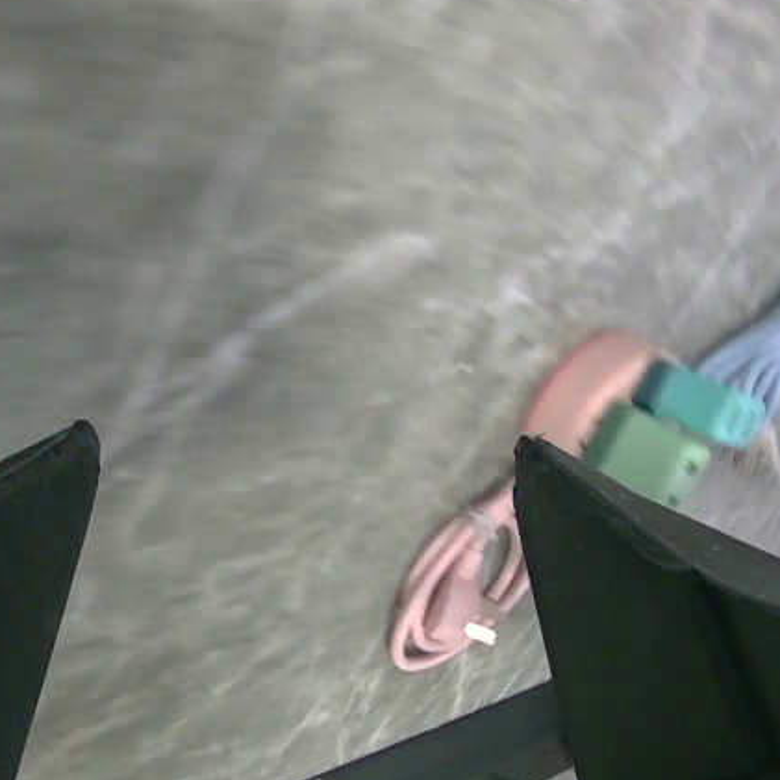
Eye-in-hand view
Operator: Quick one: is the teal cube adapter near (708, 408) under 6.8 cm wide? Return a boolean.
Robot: True
